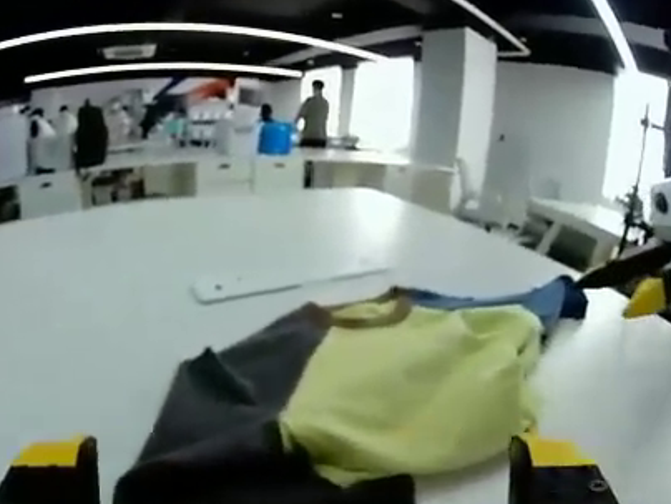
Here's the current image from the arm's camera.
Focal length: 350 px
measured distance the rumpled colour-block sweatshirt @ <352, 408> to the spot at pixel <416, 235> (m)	0.6
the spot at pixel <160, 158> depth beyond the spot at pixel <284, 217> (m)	1.4
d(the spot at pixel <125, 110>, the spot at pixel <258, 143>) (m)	4.1
